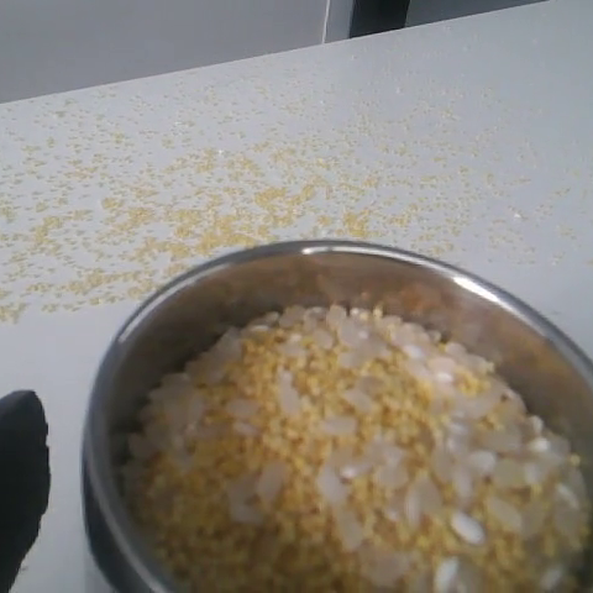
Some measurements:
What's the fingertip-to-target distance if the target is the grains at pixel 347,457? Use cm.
4.4 cm
